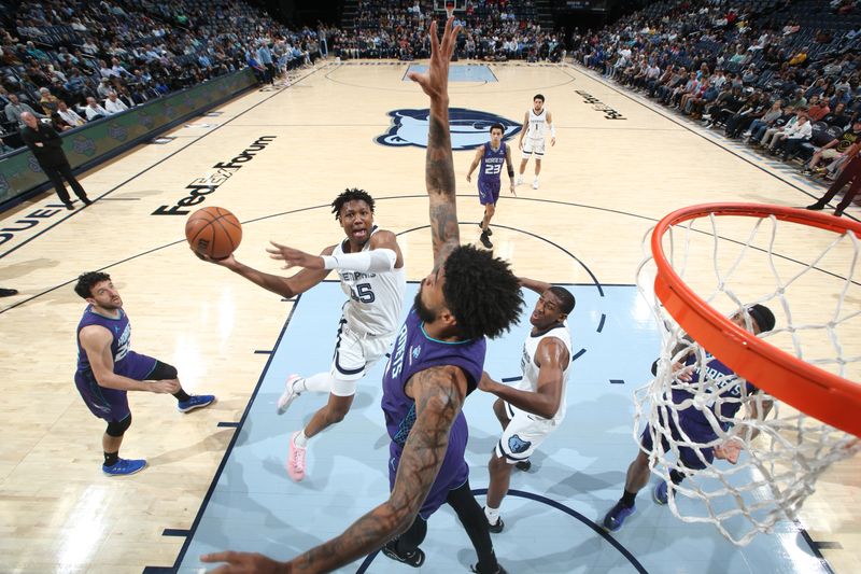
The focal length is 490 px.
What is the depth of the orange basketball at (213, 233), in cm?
267.4
